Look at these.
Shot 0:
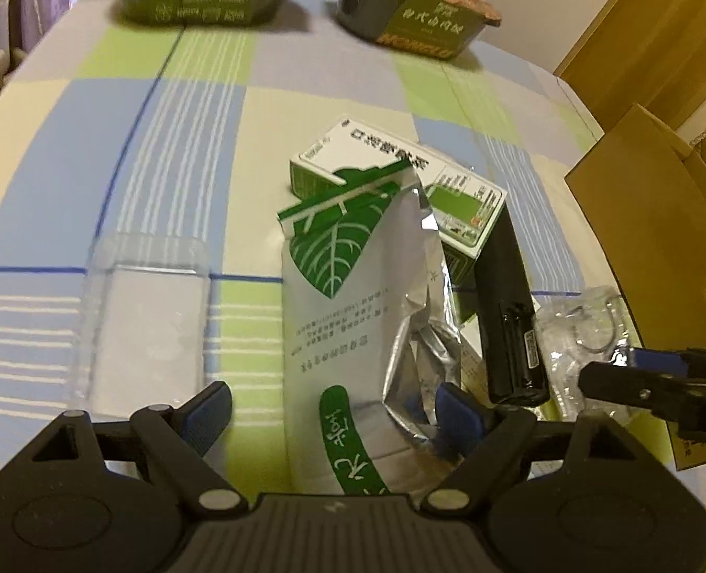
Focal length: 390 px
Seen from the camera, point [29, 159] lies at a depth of 17.5 cm.
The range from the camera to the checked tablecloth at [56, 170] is 18.0 cm.
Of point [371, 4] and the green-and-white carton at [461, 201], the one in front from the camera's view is the green-and-white carton at [461, 201].
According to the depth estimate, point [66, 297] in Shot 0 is 15.5 cm from the camera.
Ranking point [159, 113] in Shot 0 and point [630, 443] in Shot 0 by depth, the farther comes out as point [159, 113] in Shot 0.
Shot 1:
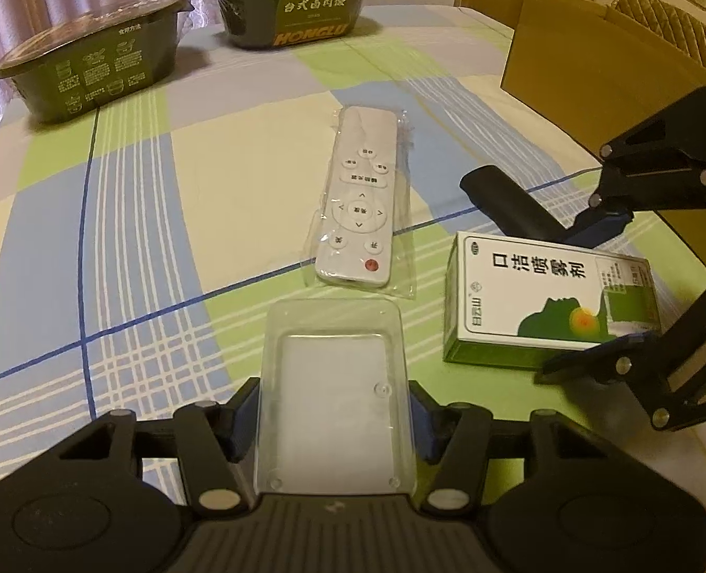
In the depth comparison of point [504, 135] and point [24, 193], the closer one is point [24, 193].
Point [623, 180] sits 14.8 cm from the camera.
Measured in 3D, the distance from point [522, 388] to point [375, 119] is 20.3 cm.
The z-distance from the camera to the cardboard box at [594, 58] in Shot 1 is 25.7 cm.
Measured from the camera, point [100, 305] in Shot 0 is 16.0 cm away.
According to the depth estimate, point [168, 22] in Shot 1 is 27.8 cm from the camera.
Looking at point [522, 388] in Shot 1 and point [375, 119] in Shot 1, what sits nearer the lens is point [522, 388] in Shot 1.
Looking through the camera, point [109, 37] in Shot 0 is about 24.8 cm away.
